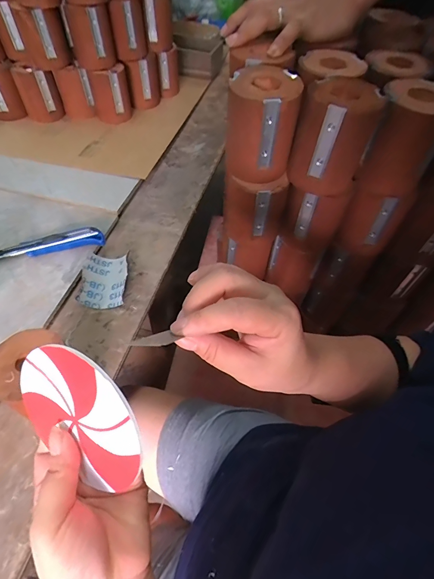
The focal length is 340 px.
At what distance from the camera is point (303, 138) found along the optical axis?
1.232 ft

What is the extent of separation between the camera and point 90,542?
0.628 ft

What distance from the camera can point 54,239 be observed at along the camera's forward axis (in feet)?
1.700

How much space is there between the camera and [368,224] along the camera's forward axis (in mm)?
441

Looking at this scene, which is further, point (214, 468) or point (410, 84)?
point (214, 468)

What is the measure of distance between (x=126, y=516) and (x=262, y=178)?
36.3 centimetres

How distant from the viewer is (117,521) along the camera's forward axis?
211 mm

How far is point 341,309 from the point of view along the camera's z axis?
1.932 ft

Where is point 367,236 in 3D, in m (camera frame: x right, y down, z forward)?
(0.206, -0.073, 0.458)

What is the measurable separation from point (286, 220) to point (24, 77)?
63.3 centimetres

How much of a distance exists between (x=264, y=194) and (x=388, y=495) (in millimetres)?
323

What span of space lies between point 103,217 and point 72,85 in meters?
0.369

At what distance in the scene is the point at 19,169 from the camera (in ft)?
2.088

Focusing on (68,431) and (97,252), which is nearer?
(68,431)

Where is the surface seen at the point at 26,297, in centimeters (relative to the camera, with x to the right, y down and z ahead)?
(-27.2, 1.1, 47.8)

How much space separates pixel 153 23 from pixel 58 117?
11.49 inches

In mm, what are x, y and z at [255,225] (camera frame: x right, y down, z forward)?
(53, -87, 458)

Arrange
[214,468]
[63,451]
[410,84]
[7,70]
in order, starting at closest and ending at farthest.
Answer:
[63,451] < [410,84] < [214,468] < [7,70]

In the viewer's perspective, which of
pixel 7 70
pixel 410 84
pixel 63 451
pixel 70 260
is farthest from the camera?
pixel 7 70

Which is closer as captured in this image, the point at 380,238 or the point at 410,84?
the point at 410,84

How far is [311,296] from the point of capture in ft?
1.948

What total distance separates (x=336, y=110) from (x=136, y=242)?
1.179 ft

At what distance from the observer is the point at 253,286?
8.32 inches
